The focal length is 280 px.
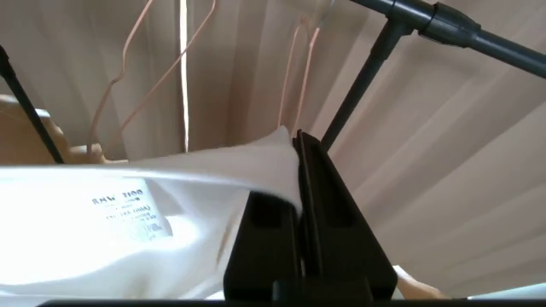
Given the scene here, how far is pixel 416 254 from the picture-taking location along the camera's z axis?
1165 mm

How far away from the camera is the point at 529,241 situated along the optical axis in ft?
2.88

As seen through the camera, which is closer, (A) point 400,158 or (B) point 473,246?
(A) point 400,158

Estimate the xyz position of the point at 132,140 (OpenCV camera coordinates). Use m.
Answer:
(-0.557, -0.057, 1.118)

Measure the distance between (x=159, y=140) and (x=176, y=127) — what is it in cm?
17.7

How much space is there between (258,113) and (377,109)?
0.34m

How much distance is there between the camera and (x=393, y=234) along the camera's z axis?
108.9cm

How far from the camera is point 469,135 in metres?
0.67

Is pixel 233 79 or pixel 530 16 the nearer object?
pixel 530 16

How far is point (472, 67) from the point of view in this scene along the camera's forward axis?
55.2 cm

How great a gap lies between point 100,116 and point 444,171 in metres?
1.24

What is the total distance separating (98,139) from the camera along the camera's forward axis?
1.27m

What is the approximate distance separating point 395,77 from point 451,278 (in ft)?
3.52

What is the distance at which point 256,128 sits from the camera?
89.6 cm

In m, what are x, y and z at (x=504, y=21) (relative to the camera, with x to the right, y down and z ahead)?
(0.407, -0.231, 0.479)

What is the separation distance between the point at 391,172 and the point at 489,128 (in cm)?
28.2

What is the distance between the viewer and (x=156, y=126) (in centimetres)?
106.7

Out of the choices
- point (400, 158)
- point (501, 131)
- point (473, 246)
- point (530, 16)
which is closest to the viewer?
point (530, 16)

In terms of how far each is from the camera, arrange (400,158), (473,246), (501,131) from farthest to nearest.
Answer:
(473,246), (400,158), (501,131)

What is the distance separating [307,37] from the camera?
625mm

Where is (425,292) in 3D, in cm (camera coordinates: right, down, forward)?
(77.0, 68.6, 137.3)

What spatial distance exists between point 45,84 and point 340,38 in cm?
112.8

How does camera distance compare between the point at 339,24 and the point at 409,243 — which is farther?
the point at 409,243
